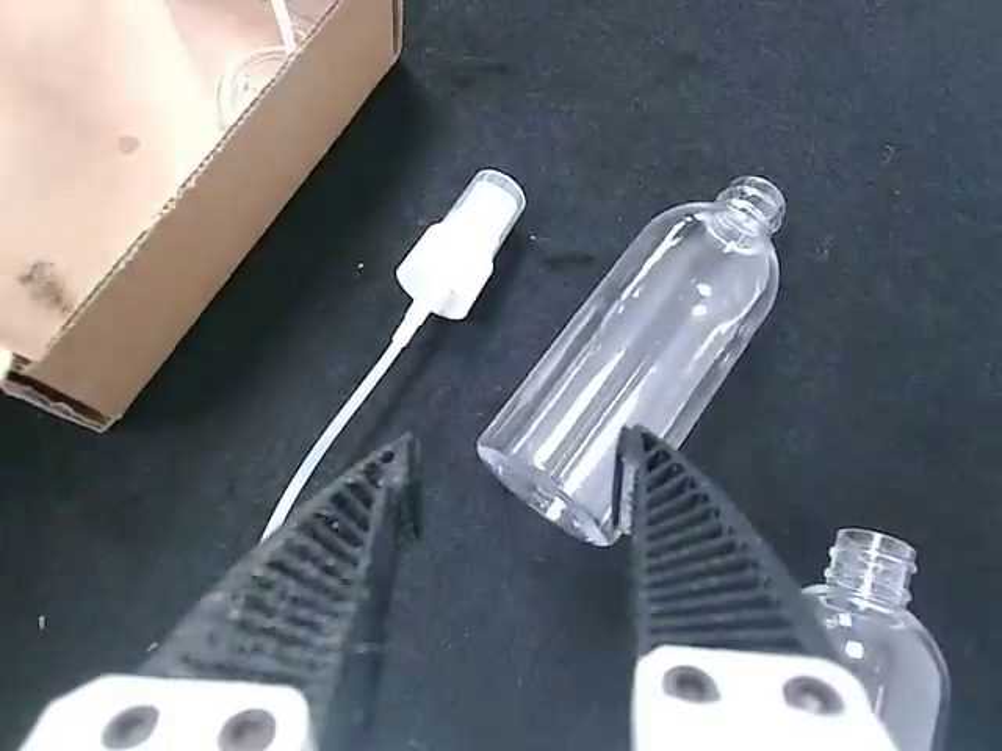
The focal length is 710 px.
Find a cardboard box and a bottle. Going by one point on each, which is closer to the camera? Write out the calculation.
Cardboard box: at (136, 196), depth ≈ 21.4 cm
Bottle: at (648, 348), depth ≈ 18.3 cm
Comparison: 18.3 < 21.4
Closer: bottle
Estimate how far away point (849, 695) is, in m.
0.08
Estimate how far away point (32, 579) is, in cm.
18.2
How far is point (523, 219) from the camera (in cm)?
21.8
